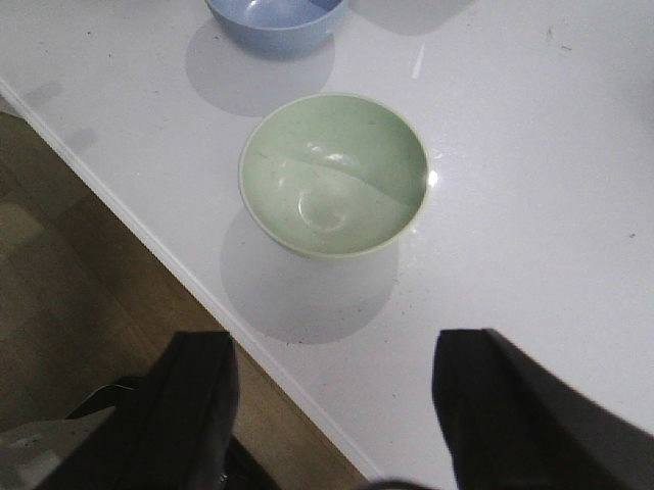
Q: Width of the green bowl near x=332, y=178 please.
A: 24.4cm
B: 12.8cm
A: B
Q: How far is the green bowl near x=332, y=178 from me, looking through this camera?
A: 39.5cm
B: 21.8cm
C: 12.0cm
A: A
